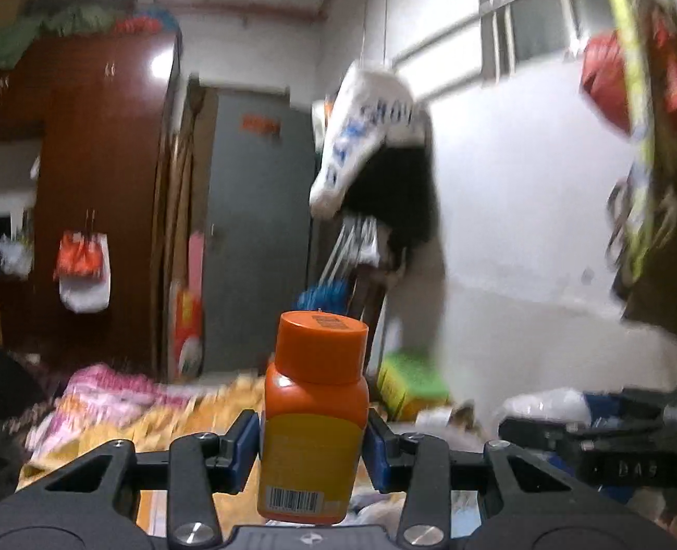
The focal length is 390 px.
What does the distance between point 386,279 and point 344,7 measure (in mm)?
2037

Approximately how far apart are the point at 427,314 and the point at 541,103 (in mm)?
841

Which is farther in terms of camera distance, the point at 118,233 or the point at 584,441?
the point at 118,233

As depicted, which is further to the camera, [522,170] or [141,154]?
[141,154]

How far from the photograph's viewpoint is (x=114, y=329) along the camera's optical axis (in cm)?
204.2

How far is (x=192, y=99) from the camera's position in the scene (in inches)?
97.45

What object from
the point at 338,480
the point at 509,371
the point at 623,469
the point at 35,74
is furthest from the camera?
the point at 35,74

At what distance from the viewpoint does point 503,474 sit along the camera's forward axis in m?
0.076

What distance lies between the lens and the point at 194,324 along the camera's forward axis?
2.402m

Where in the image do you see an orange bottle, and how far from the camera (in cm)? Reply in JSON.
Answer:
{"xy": [314, 419], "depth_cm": 11.7}

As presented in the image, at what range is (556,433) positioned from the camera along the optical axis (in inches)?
7.07

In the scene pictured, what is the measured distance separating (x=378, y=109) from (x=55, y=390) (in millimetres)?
1496

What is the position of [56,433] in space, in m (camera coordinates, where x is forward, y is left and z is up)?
(0.740, 0.723, -0.381)

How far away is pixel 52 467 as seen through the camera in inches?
23.86

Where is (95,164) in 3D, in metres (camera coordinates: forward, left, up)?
(1.900, 1.395, 0.702)

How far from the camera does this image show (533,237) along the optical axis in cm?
96.6

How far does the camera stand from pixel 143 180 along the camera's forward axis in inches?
79.71

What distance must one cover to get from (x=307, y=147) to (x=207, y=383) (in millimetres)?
1764
